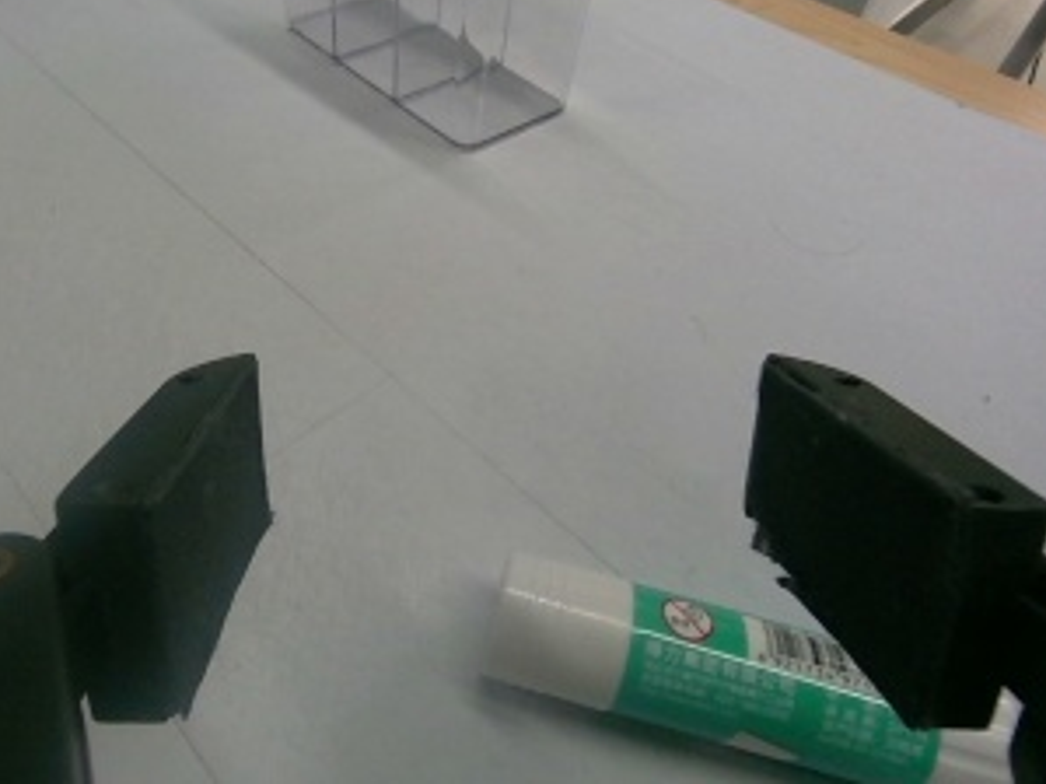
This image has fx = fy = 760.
Prompt: Using depth, how far is the green glue stick located at (613, 645) from the white cap located at (561, 617)? Use inches.
Response: 0.4

Prompt: Can I get the width of the white cap located at (561, 617)? Use inches.
Response: 1.1

Prompt: Camera-to-white cap located at (561, 617) range? Use inches.
Response: 6.0

Prompt: So how far away from us is the green glue stick in this picture? Use inches.
Response: 5.9

